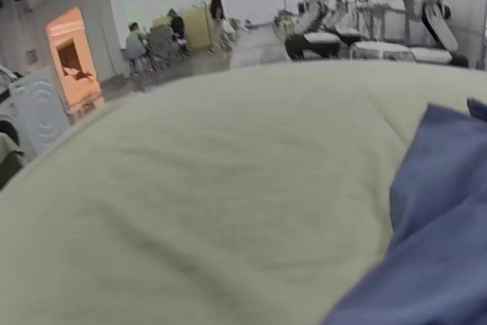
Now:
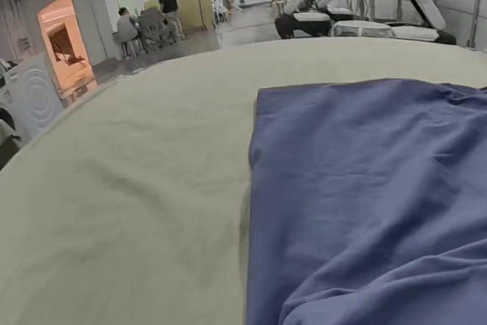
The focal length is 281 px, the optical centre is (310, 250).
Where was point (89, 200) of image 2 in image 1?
[99, 272]
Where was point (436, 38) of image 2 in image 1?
[450, 61]
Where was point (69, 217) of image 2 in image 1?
[73, 296]
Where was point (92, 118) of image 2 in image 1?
[98, 142]
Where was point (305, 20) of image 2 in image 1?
[316, 41]
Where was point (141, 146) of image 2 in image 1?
[165, 191]
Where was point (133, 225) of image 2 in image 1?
out of view
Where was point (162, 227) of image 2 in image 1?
out of view
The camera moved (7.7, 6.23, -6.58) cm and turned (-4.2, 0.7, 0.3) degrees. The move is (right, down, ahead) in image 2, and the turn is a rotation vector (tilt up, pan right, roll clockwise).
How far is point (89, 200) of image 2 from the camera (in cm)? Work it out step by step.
Same point in image 1: (99, 272)
Lens distortion: too large to triangulate
Depth ≈ 25.3 cm
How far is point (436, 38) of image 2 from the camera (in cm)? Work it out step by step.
Same point in image 1: (450, 61)
Lens distortion: too large to triangulate
Depth ≈ 185.5 cm
